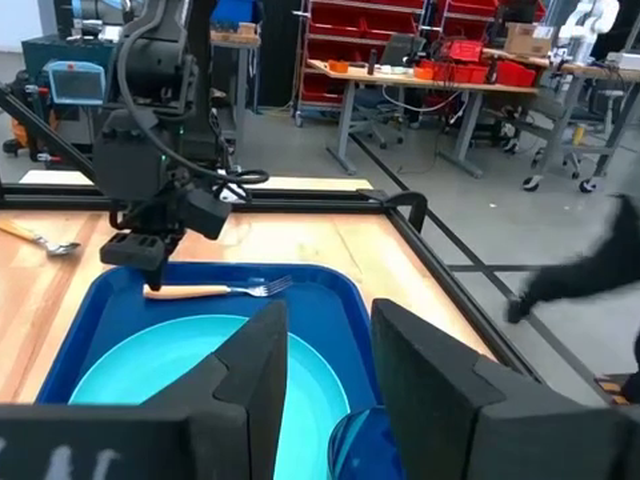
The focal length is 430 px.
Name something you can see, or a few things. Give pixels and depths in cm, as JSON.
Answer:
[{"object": "fork", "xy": [219, 290], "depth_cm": 56.0}]

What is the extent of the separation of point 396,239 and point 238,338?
707 mm

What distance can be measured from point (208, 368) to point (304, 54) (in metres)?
3.930

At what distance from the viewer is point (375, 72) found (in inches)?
126.06

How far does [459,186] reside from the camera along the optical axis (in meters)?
3.325

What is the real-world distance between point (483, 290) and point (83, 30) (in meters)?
2.534

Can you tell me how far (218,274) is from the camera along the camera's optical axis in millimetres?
589

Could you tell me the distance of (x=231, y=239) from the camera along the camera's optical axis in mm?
694

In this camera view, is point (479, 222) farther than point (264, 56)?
No

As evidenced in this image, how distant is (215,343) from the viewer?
1.565ft

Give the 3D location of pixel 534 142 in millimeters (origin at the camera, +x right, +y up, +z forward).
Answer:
(2127, 979, 4453)

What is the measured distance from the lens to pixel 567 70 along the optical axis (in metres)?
3.042

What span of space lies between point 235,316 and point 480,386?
47.6cm

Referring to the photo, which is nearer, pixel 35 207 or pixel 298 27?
pixel 35 207

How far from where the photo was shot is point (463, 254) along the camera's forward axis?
2.431m

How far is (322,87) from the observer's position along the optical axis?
12.625ft

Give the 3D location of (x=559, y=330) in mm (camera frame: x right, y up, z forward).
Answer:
(1034, -392, 1940)

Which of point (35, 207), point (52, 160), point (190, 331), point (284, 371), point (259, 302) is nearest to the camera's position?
point (284, 371)
